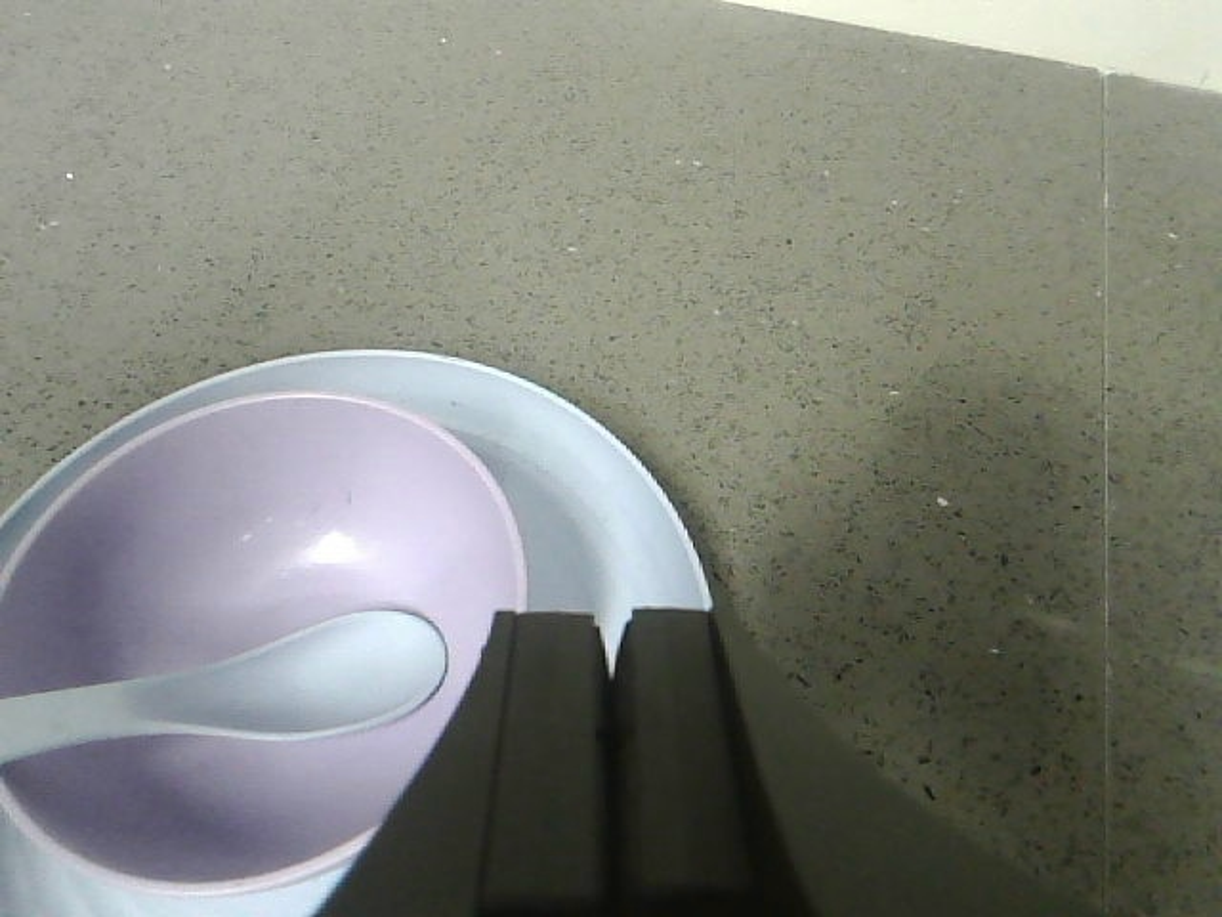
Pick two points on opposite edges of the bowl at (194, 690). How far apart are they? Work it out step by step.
Actual span ≈ 13.1 cm
Edge pixels: (80, 862), (385, 404)
Span in pixels = sqrt((385 - 80)^2 + (862 - 404)^2) = 550 px
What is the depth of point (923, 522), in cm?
33.0
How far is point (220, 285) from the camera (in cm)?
39.0
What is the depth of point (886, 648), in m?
0.302
